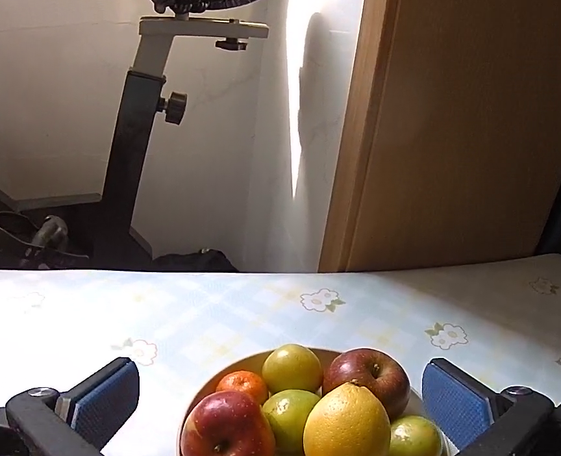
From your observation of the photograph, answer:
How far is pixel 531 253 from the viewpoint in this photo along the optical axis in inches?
25.33

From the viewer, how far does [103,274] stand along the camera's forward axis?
49.7 centimetres

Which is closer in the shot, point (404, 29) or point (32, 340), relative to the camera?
point (32, 340)

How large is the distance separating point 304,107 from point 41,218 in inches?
19.14

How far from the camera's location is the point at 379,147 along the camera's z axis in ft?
1.643

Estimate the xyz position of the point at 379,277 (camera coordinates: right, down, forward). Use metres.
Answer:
(0.113, 0.056, 0.543)

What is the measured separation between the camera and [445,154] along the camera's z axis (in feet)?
1.709

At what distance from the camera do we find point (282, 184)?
858 millimetres

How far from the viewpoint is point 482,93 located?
0.489m

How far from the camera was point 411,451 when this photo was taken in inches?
11.63

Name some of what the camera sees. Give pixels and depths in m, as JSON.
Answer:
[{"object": "bench", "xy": [27, 322], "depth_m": 0.409}, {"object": "wooden panel", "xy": [482, 37], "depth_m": 0.453}]

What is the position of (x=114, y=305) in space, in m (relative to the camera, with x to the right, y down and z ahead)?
(-0.162, 0.075, 0.450)

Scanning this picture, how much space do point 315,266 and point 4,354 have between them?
1.417ft

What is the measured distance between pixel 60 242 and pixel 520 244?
0.637m

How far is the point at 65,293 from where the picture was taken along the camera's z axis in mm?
456

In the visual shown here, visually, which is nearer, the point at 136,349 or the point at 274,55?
the point at 136,349

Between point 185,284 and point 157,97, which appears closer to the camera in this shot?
point 185,284

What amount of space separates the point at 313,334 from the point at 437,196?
0.229 meters
